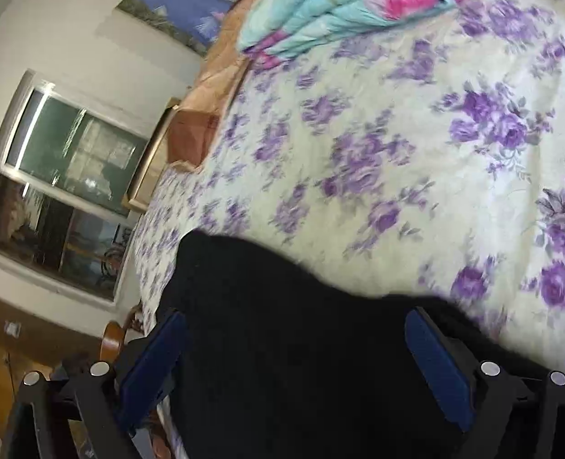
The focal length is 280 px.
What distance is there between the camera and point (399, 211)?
140 millimetres

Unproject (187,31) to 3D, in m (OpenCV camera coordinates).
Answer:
(-0.511, -1.038, 1.142)

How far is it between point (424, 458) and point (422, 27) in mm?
283

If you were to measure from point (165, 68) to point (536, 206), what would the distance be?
5.578 ft

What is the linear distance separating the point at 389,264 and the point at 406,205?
1.26 inches

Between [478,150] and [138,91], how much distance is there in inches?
65.17

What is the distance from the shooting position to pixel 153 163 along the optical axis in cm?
138.8

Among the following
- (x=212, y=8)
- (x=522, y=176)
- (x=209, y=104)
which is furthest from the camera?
(x=212, y=8)

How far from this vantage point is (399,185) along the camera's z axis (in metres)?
0.14

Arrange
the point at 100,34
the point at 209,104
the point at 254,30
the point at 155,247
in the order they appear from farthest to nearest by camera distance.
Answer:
1. the point at 100,34
2. the point at 155,247
3. the point at 209,104
4. the point at 254,30

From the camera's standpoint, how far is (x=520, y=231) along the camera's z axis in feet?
0.30

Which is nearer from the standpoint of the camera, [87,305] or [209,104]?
[209,104]

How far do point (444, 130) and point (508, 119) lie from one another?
39mm

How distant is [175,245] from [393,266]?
43.6 cm

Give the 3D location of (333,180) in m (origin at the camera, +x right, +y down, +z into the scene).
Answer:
(0.036, -0.035, 0.196)

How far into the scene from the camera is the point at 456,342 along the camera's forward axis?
0.08 m

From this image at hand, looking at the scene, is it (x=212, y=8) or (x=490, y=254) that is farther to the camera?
(x=212, y=8)

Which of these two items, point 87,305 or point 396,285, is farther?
point 87,305

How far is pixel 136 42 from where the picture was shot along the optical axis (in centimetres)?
115.8

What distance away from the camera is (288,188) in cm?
24.8

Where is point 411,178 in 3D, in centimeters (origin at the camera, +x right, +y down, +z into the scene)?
(6.9, -2.8, 13.9)

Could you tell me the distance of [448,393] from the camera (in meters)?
0.07

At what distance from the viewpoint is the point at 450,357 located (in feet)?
0.23
